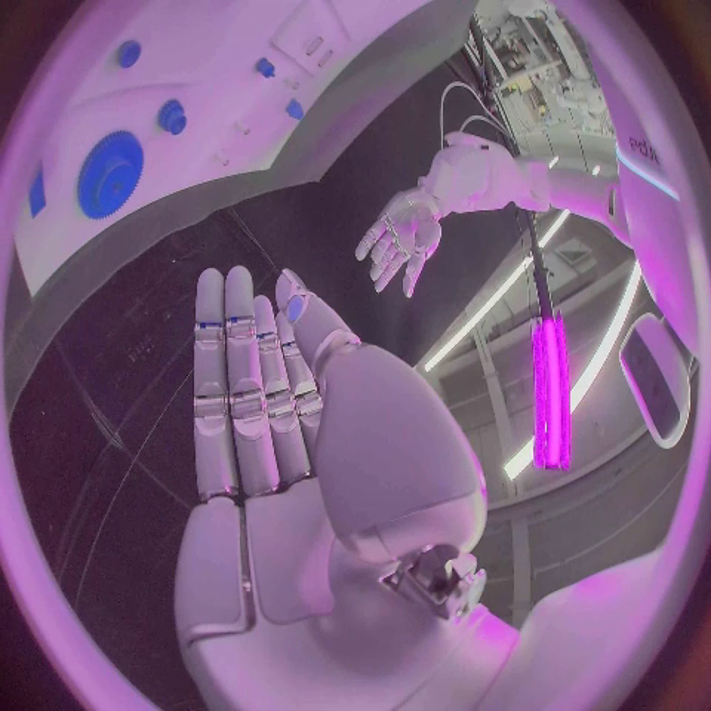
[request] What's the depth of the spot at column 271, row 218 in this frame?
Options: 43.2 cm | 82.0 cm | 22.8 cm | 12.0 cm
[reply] 82.0 cm
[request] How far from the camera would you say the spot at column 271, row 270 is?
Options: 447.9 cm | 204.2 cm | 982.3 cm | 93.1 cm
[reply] 93.1 cm
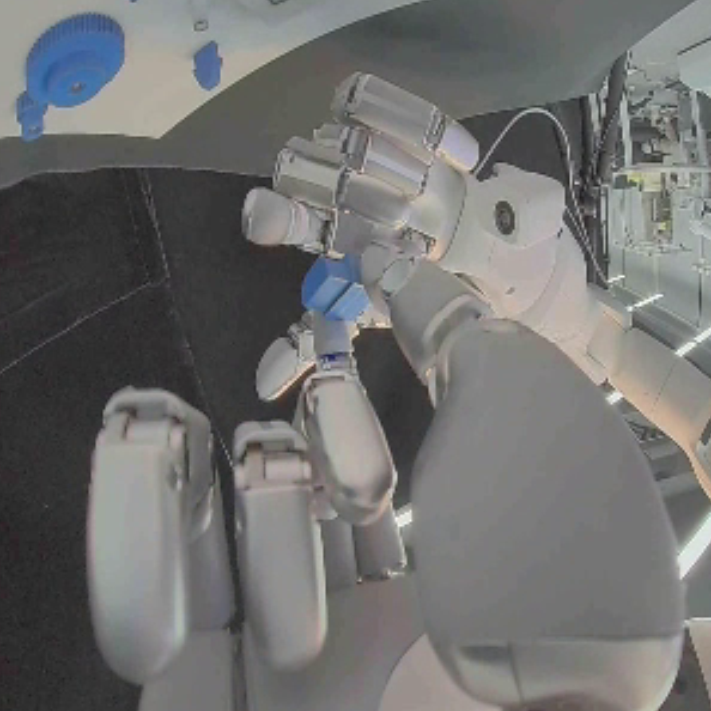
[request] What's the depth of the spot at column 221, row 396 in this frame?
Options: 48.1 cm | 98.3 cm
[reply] 98.3 cm
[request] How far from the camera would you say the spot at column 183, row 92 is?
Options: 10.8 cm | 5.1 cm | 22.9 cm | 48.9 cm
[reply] 22.9 cm
